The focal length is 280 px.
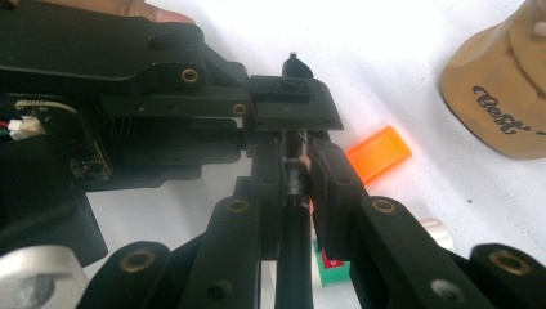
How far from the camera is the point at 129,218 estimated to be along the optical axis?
0.614ft

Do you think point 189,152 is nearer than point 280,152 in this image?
No

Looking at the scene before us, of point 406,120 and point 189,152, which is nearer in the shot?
point 189,152

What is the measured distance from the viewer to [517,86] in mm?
134

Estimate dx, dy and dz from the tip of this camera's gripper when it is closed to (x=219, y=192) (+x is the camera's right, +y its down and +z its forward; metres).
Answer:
(-0.044, 0.017, 0.074)

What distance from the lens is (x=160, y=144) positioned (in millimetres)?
120

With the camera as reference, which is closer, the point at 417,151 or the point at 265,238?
the point at 265,238

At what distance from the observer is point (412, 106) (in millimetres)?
190

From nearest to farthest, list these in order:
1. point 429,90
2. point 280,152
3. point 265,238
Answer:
point 265,238 → point 280,152 → point 429,90

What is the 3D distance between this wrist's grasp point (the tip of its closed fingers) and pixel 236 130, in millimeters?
39

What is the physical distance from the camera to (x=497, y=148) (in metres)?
0.17

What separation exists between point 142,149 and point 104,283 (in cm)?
7.5

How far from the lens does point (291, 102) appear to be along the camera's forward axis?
105 millimetres

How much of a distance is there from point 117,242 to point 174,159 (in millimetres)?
101

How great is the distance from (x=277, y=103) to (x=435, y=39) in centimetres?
16.5

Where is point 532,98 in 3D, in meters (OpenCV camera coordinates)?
(0.123, -0.027, 0.131)

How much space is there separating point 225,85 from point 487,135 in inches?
6.40

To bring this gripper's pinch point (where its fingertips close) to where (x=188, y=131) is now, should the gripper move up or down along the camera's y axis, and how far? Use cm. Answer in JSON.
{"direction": "up", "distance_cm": 1.9}

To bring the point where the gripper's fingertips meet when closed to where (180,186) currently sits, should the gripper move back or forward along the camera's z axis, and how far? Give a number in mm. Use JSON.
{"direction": "forward", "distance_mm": 77}

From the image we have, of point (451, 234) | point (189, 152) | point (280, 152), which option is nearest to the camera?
point (280, 152)

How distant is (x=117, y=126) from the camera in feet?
0.37

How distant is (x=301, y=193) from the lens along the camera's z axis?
0.10 metres

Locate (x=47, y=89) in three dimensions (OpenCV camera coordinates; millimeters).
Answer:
(-67, -20, 83)

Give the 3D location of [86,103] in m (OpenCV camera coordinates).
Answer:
(-0.061, -0.017, 0.091)

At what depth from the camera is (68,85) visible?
0.08 metres

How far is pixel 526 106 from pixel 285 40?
150 mm

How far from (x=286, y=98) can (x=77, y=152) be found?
3.08 inches
